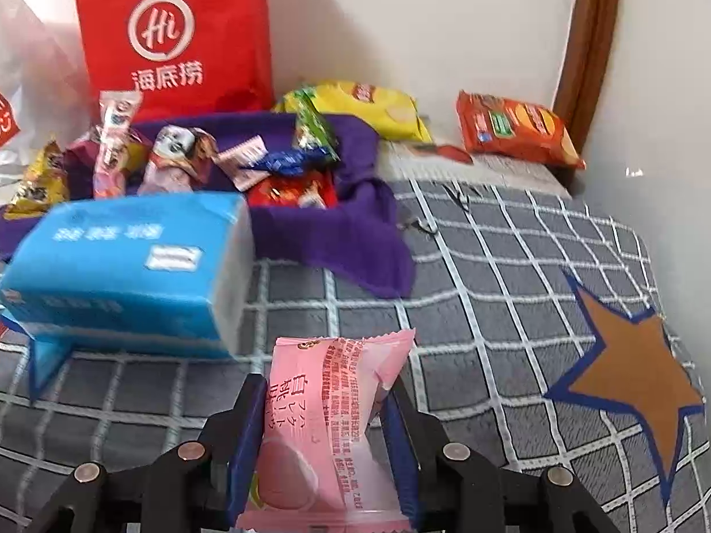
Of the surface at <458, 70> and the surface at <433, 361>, the surface at <458, 70> is higher.
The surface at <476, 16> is 180mm above the tabletop.
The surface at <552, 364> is 0mm above the tabletop.
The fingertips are 43mm off the tabletop.
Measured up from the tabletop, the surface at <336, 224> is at 32mm.
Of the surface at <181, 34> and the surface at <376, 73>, the surface at <376, 73> is lower.
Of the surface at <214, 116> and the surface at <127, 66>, the surface at <127, 66> is higher.
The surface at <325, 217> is 35mm above the tabletop.
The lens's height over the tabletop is 162mm.
